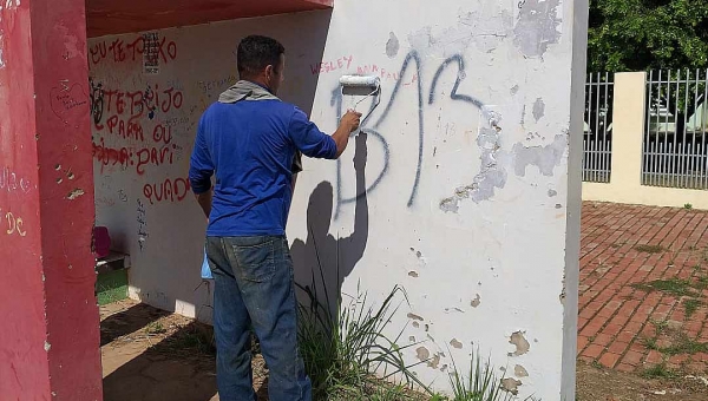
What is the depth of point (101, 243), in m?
5.273
